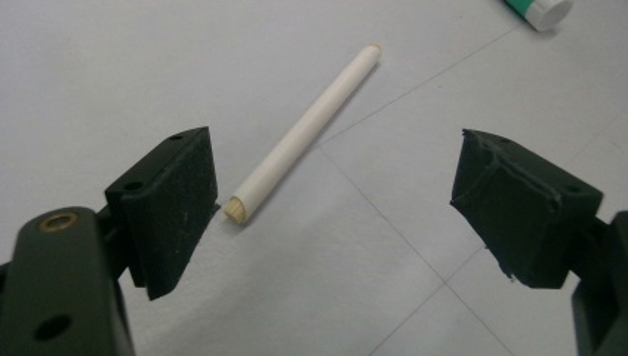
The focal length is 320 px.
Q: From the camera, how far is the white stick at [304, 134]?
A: 169 mm
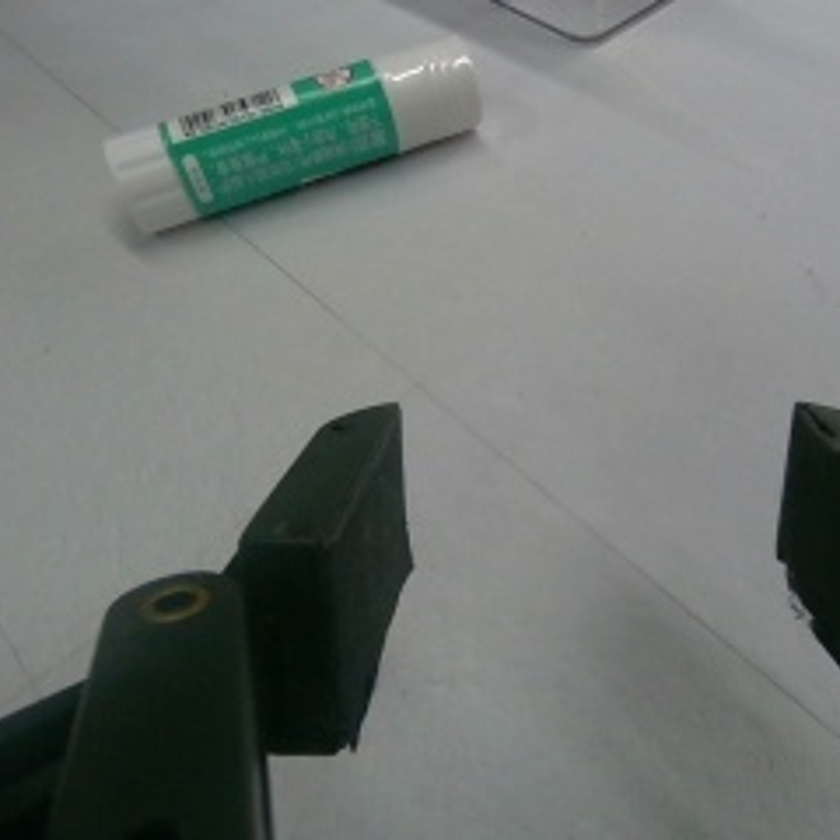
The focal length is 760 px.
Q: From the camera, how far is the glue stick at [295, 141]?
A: 195 mm
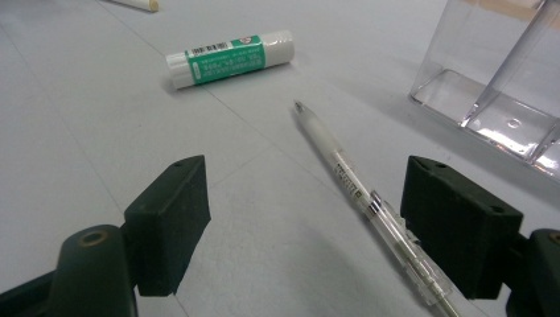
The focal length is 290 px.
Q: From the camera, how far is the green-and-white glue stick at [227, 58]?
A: 211 mm
